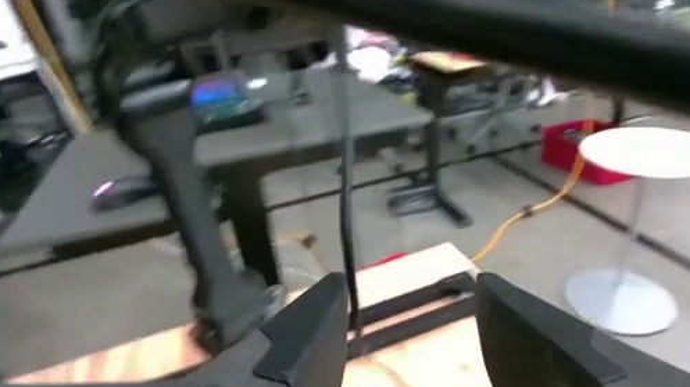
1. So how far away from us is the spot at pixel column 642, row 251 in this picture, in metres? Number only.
1.943
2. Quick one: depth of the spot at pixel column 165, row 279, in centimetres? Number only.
218.3
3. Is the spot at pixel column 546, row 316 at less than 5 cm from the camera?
no
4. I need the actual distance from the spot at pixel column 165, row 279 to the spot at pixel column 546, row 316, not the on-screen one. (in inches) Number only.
91.4
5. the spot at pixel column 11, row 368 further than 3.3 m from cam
no
